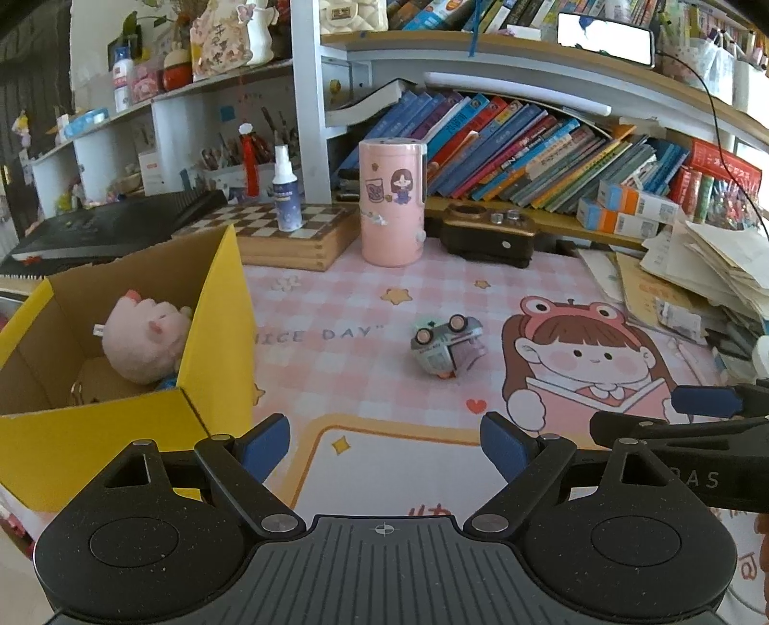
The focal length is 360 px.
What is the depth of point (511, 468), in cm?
10.6
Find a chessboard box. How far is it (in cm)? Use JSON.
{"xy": [289, 236], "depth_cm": 44.5}
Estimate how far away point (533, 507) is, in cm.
6.2
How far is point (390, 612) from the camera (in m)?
0.039
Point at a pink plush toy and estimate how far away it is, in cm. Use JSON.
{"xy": [144, 339], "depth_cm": 24.3}
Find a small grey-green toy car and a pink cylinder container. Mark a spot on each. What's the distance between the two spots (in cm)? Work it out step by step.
Small grey-green toy car: at (447, 347), depth: about 28.1 cm
Pink cylinder container: at (392, 202), depth: about 41.2 cm
Gap in the image plane: about 17.2 cm
Depth gap = 41.2 - 28.1 = 13.1 cm
Total distance = sqrt(gap in the image plane^2 + depth gap^2) = sqrt(17.2^2 + 13.1^2) = 21.6 cm
